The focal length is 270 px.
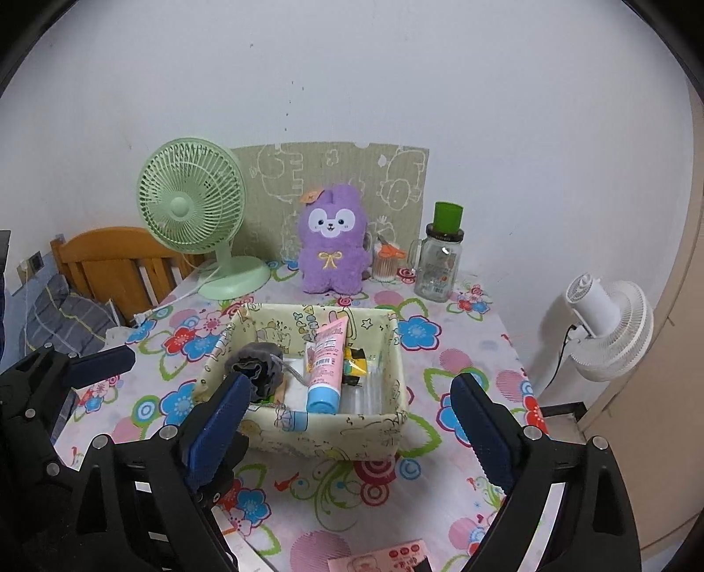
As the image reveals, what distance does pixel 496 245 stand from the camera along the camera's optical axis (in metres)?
0.581

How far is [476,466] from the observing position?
245 millimetres

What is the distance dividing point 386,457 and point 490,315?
36.4 cm

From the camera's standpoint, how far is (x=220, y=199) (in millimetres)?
377

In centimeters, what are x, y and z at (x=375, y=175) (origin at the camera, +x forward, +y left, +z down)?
(53.1, -5.4, -26.7)

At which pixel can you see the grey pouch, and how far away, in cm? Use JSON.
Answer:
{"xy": [258, 367], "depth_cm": 25.6}

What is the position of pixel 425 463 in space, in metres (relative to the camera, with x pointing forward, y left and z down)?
(0.255, -0.084, 0.180)

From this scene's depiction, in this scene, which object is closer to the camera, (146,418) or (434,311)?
(146,418)

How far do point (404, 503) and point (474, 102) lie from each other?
0.684 meters

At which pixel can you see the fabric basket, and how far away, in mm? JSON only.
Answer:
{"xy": [334, 435], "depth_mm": 214}

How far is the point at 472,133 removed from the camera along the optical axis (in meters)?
0.450

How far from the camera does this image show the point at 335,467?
0.253 metres

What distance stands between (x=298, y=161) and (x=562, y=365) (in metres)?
0.851

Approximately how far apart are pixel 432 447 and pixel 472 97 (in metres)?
0.630

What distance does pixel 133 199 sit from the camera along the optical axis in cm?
56.9

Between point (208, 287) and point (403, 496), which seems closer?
point (403, 496)

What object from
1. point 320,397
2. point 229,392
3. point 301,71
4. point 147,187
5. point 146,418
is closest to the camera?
point 229,392

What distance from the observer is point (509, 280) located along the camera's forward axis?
2.051ft

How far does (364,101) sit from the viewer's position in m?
0.440
